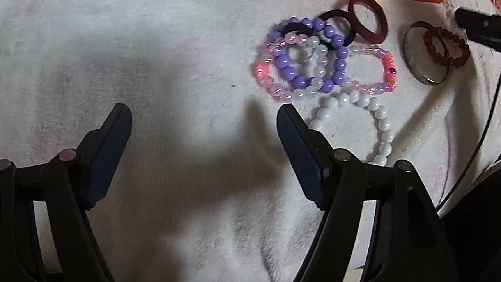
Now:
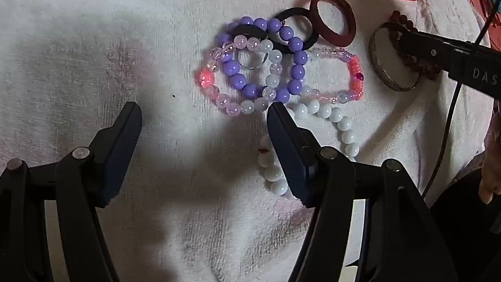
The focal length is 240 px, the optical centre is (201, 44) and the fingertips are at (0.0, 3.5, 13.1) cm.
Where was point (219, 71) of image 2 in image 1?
[272, 64]
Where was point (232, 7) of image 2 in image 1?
[279, 9]
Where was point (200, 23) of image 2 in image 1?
[253, 23]
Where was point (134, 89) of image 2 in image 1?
[197, 80]
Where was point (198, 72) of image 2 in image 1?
[254, 65]
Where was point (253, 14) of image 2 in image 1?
[299, 15]
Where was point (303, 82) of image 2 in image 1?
[344, 74]
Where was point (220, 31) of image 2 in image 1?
[271, 29]
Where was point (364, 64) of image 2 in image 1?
[398, 60]
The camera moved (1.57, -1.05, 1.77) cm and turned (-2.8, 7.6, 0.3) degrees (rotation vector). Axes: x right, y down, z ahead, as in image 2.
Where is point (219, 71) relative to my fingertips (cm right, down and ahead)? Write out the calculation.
Same point in image 1: (272, 64)
Lens distortion: too large to triangulate
Depth by eye ≈ 14.2 cm
Right of the camera = (x - centre x) * depth / focal length = (219 - 201) * 14.2 / 240 = 1.1 cm
Down from the camera = (y - centre y) * depth / focal length = (71 - 44) * 14.2 / 240 = 1.6 cm
From the fingertips = (right, down, depth) - fingertips = (1.1, 1.6, 14.2) - (0.0, 3.5, 13.1) = (1.1, -1.9, 1.1) cm
Between the fingers? no
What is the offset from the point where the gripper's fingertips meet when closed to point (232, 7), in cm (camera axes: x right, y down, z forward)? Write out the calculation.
Same point in image 1: (279, 9)
Lens distortion: too large to triangulate
Depth by eye ≈ 16.9 cm
Right of the camera = (x - centre x) * depth / focal length = (232 - 201) * 16.9 / 240 = 2.2 cm
Down from the camera = (y - centre y) * depth / focal length = (7 - 44) * 16.9 / 240 = -2.6 cm
From the fingertips = (right, down, depth) - fingertips = (2.2, -2.6, 16.9) - (0.0, 3.5, 13.1) = (2.2, -6.1, 3.8) cm
Between the fingers? no
